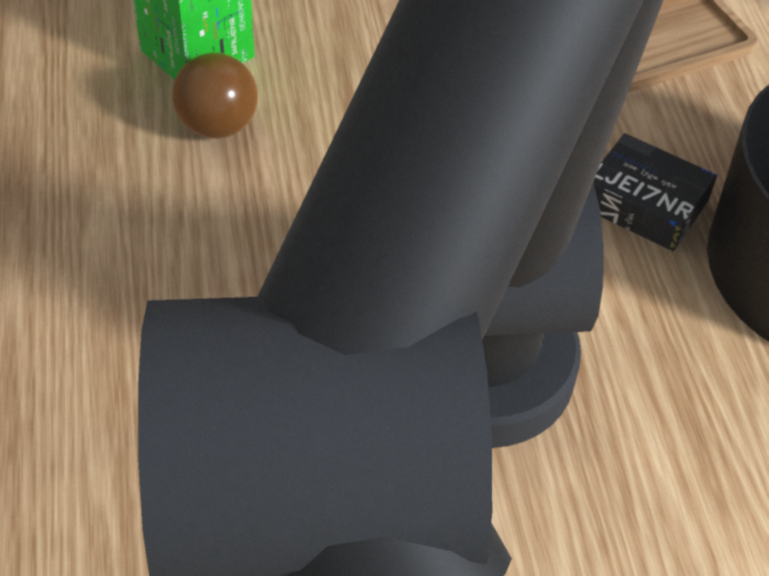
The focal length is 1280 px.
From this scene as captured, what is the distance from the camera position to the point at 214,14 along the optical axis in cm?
101.1

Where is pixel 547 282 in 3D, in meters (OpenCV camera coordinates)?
(0.095, -0.003, 0.742)

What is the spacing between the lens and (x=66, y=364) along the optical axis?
2.862 feet

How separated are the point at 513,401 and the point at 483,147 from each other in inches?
17.18

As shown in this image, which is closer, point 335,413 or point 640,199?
point 335,413

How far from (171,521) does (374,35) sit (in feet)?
2.52

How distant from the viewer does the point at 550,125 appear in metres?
0.42

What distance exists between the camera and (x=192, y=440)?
15.36 inches

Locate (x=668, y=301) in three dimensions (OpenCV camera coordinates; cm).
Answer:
(20.6, 1.0, 92.6)

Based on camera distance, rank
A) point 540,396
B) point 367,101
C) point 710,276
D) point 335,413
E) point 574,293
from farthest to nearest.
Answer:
point 710,276, point 540,396, point 574,293, point 367,101, point 335,413

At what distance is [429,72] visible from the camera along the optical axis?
409mm

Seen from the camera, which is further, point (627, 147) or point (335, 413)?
point (627, 147)

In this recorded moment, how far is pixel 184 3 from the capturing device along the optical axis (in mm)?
979

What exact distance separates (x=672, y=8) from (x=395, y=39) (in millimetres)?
773

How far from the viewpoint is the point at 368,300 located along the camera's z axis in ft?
1.33

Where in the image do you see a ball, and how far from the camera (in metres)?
(214, 95), 0.965 metres

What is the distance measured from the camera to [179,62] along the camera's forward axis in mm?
1032

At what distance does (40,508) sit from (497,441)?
0.964 ft
